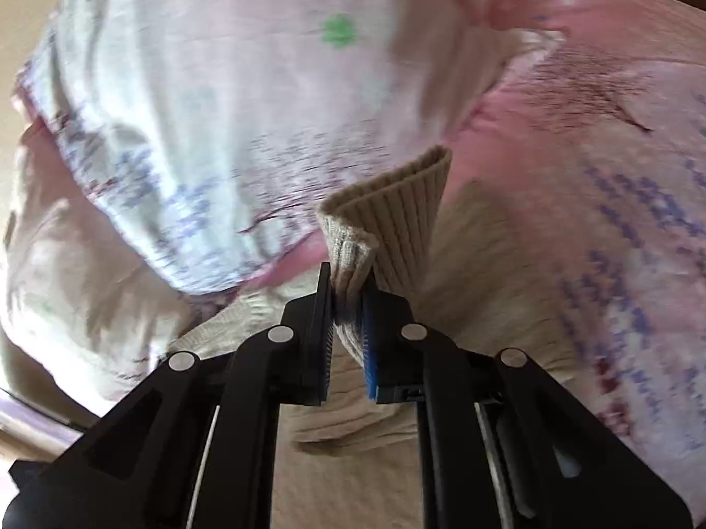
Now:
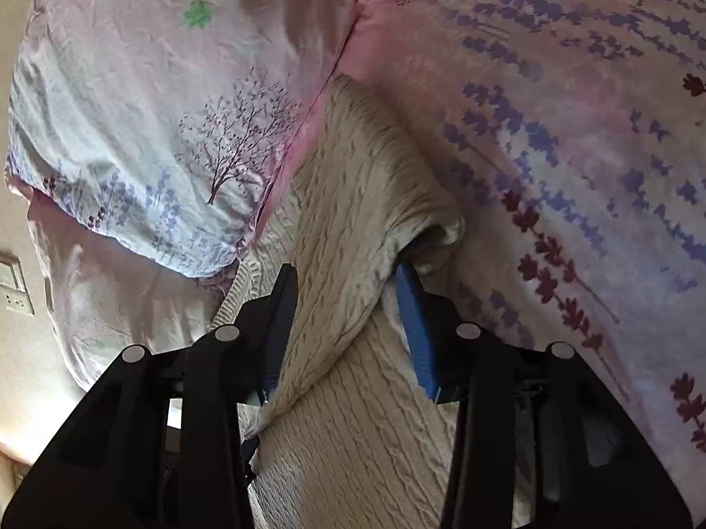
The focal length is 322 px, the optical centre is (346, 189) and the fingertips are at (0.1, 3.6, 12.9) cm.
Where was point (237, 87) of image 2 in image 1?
[342, 132]
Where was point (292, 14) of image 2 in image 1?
[431, 84]
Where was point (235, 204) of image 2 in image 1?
[268, 243]
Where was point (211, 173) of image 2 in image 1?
[262, 204]
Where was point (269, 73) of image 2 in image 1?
[381, 133]
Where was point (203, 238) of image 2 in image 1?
[216, 261]
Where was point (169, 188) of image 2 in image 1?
[205, 199]
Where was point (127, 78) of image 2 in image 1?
[217, 58]
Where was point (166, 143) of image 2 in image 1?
[228, 152]
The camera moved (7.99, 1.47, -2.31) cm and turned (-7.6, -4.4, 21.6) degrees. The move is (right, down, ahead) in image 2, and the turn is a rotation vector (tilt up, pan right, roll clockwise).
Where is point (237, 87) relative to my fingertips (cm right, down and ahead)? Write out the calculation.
In image 1: (342, 132)
Lens distortion: too large to triangulate
Depth by eye ≈ 23.6 cm
Right of the camera ≈ -8.6 cm
Down from the camera ≈ -8.1 cm
Offset = (right, down, depth) - fingertips = (-8.6, -8.1, 23.6) - (0.1, 3.6, 12.9) = (-8.7, -11.7, 10.7) cm
Is that point where the fingertips would close? no
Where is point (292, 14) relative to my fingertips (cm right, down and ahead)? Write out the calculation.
In image 1: (431, 84)
Lens distortion: too large to triangulate
Depth by eye ≈ 22.1 cm
Right of the camera ≈ -4.1 cm
Down from the camera ≈ -13.6 cm
Offset = (right, down, depth) - fingertips = (-4.1, -13.6, 22.1) - (0.1, 3.6, 12.9) = (-4.2, -17.2, 9.2) cm
Is that point where the fingertips would close? no
